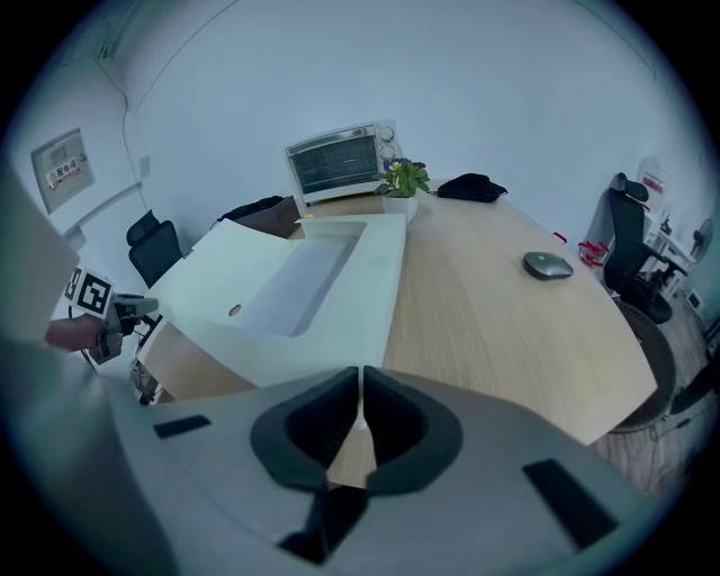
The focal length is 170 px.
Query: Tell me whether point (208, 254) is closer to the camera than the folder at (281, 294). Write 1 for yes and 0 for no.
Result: 0
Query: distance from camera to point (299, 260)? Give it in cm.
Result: Its depth is about 33.7 centimeters.
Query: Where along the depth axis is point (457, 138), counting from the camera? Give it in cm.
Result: About 57.8 centimeters from the camera.
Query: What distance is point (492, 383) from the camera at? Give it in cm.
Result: Looks like 12.1 centimeters.
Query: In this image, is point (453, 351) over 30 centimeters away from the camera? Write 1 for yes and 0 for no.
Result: 0
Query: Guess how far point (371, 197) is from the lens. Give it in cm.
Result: It's roughly 61.1 centimeters from the lens.
